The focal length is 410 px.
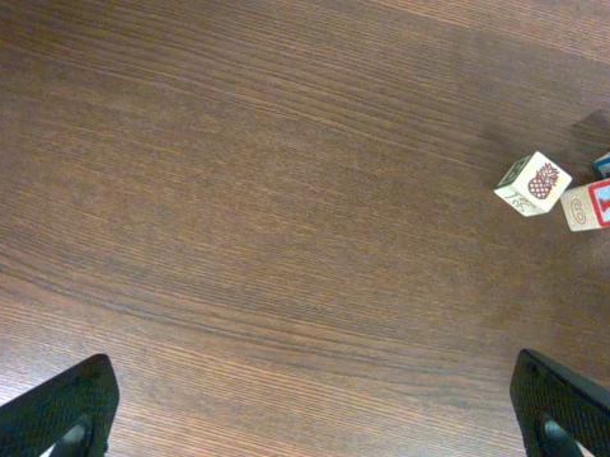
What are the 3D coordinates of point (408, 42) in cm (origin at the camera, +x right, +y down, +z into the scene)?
(7.9, -14.1, 31.0)

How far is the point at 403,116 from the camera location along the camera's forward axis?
0.997ft

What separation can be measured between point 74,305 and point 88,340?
27 mm

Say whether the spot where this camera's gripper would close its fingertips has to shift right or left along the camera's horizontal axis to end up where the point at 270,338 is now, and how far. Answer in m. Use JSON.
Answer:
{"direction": "left", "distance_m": 0.026}

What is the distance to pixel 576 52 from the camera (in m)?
0.309

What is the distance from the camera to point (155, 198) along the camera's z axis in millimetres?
297

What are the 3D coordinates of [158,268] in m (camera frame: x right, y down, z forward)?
(-0.103, 0.028, 0.293)

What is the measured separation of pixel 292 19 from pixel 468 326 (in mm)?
261

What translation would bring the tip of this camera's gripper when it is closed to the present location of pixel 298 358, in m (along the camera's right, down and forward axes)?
(-0.007, 0.057, 0.192)

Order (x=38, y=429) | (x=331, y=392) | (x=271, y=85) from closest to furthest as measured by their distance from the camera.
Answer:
(x=38, y=429)
(x=331, y=392)
(x=271, y=85)

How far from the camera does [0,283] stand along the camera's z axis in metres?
0.291

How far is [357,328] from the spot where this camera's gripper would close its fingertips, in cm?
20.0

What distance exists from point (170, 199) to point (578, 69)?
32.3 cm

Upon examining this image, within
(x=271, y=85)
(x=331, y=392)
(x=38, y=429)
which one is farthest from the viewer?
(x=271, y=85)

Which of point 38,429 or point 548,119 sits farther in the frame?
point 548,119

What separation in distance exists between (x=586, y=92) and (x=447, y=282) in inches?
7.20

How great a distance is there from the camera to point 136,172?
0.299 metres

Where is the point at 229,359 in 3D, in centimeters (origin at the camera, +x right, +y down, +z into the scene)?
(-5.2, 9.1, 28.6)

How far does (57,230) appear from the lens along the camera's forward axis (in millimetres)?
295

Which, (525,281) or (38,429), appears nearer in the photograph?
(38,429)

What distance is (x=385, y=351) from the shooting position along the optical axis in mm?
287

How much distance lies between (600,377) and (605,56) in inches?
9.54

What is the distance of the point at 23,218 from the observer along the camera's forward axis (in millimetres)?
296

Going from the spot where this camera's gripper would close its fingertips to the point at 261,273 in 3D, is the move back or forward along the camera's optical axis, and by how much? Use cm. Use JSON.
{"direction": "forward", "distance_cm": 19.7}

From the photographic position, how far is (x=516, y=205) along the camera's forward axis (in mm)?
290

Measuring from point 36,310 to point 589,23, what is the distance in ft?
1.516
